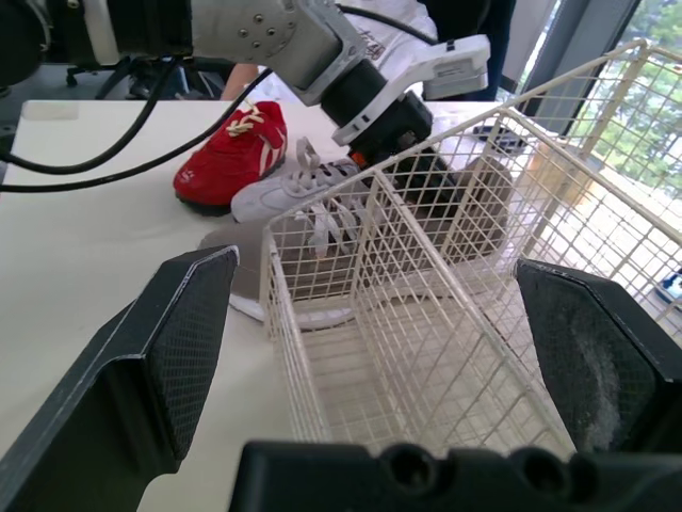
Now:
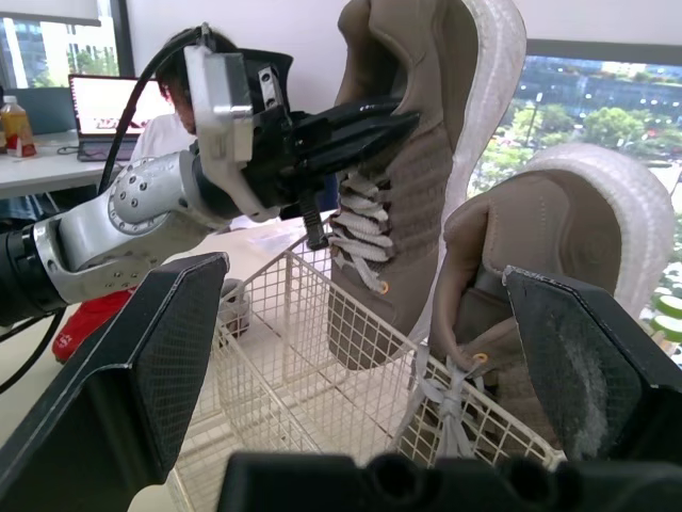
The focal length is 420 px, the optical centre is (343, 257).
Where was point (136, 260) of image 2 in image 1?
[267, 39]
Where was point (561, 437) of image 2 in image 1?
on the gripper
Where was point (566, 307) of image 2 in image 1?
on the gripper
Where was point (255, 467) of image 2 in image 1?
on the gripper
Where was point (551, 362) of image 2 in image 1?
on the gripper
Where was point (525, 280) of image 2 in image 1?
on the gripper
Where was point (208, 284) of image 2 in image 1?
on the gripper
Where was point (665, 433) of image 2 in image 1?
on the gripper
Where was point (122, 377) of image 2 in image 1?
on the gripper
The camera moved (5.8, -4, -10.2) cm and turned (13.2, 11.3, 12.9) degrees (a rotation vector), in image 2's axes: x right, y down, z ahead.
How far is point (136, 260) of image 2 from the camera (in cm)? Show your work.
Same point in image 1: (267, 39)
Lens distortion: small
With the camera's turn undone = (267, 39) rotated by (-13.2, -11.3, -12.9) degrees = (151, 171)
Disparity in y = 171 - 260 = -89 px
Pixels from centre = 171 - 257 = -86 px
Depth = (focal length · move down - pixels from centre · move ahead) / disparity = (420 · (-4) - (-86) · (-10.2)) / (-89) = (-1680 - 877.2) / (-89) = -2557.2 / (-89) = 28.7 cm
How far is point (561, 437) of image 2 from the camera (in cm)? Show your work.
Same point in image 1: it moves with the camera, so can't triangulate
Estimated depth ≈ 7.6 cm
